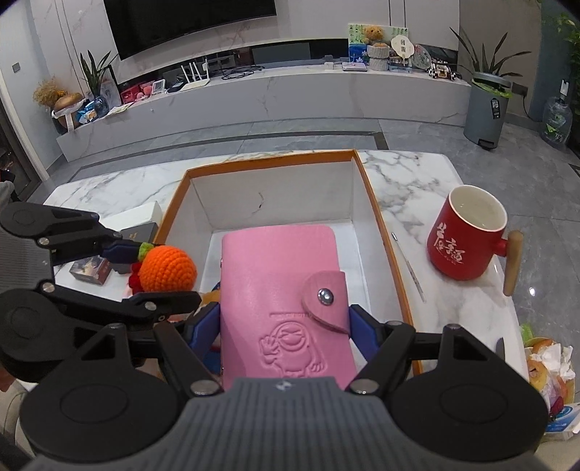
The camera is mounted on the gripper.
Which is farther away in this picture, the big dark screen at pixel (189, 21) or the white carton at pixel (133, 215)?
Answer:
The big dark screen
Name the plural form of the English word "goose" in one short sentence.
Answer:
The plural of "goose" is "geese".
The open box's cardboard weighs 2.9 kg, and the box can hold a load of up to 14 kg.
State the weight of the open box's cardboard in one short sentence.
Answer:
The open box's cardboard weighs 2.9 kg.
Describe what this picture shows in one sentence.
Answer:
A black robot gripper holds a pink wallet-like item with a snap flap over an open white box with brown edges on a marble-patterned table, with a red mug beside it and a long marble-patterned bench behind.
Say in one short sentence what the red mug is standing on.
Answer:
The red mug is standing on the marble-patterned table.
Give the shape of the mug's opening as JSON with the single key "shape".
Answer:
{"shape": "round"}
